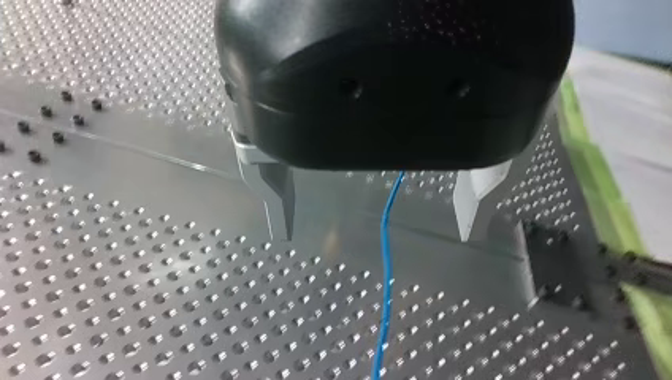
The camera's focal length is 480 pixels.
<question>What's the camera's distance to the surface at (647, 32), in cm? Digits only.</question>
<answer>102.7</answer>
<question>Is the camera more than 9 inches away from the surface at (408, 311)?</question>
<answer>Yes.</answer>
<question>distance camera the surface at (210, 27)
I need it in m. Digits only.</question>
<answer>0.641</answer>
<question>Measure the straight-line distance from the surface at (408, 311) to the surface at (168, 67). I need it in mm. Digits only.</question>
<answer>385</answer>
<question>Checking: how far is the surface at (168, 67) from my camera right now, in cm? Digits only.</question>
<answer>54.2</answer>
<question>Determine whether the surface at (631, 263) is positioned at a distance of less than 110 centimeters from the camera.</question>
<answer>Yes.</answer>
